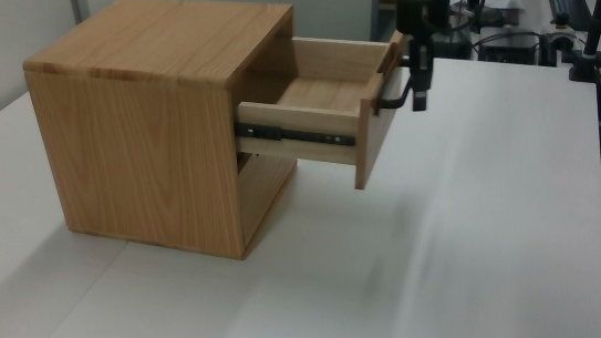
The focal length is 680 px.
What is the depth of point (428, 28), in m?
0.949
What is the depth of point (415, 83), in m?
0.992
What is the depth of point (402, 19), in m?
0.961
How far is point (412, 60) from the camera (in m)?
0.997
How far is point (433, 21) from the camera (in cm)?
94.4
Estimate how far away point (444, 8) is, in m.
0.942
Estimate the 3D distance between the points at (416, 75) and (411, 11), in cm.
8.9
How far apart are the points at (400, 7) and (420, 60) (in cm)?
8.0
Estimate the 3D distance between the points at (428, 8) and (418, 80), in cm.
10.1
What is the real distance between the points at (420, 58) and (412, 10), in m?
0.067
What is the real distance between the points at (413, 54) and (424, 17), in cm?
6.5
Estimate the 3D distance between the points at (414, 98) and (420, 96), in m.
0.011
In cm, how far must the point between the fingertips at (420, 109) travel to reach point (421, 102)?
2.2
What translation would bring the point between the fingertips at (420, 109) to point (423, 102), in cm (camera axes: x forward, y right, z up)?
-2.1, 0.0, 0.6
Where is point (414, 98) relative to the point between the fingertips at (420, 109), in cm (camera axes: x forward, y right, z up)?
-1.5, -1.2, 1.4
